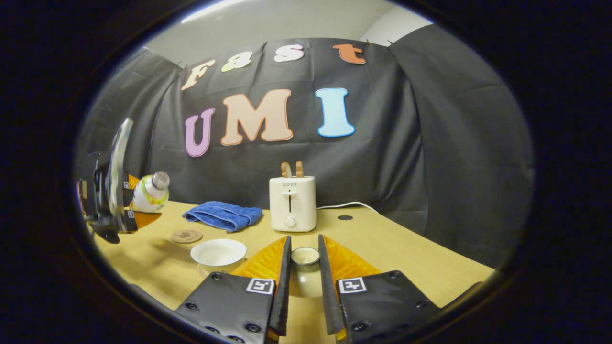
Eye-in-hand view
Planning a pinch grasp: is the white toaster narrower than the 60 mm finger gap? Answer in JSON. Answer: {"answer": false}
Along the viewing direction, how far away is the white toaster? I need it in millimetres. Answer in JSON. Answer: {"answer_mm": 406}
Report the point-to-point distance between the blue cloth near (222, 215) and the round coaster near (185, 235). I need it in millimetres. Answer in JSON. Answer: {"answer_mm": 154}
